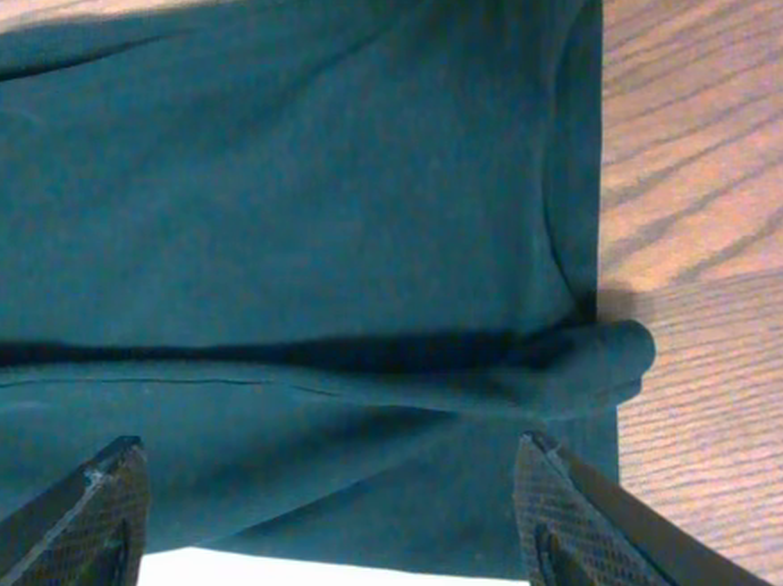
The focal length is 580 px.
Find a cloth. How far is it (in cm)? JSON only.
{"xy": [208, 183], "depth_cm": 28.6}
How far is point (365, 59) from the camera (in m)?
0.271
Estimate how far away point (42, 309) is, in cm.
30.2
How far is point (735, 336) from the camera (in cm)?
24.8
